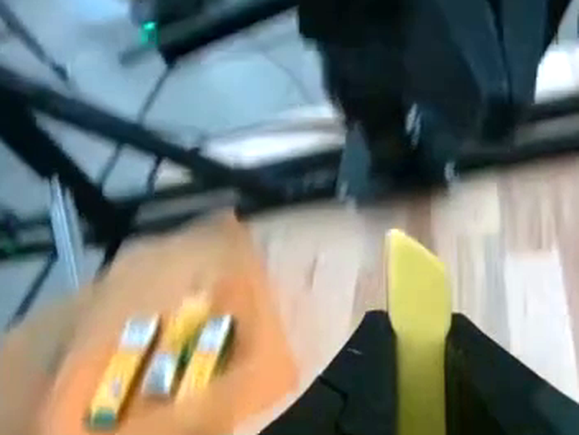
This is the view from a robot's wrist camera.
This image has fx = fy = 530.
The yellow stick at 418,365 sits 3.6 inches from the camera.
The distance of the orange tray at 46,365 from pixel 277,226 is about 10.3 inches.
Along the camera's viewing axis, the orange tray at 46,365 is 21.7 inches out.
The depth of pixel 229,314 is 20.0 inches.
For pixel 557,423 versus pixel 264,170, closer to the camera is pixel 557,423.
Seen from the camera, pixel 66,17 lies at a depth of 176.5 inches.
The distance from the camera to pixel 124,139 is 22.3 inches.
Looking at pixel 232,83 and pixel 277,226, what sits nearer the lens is pixel 277,226.
